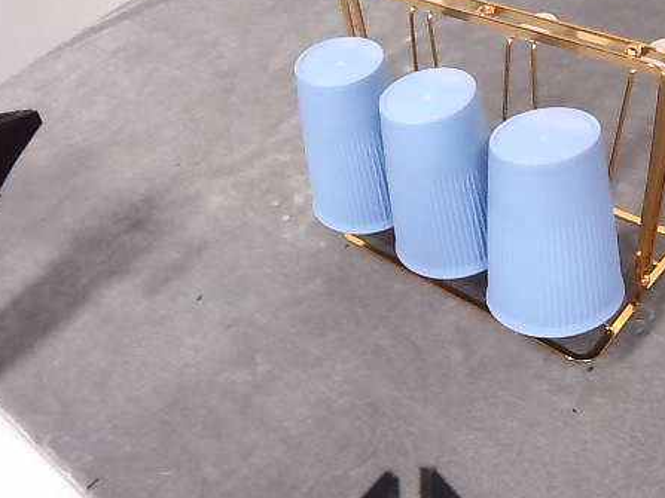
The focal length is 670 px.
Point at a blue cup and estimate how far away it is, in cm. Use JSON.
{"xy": [342, 78], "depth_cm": 40.1}
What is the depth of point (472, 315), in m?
0.47
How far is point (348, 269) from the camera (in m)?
0.51
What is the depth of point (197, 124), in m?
0.67
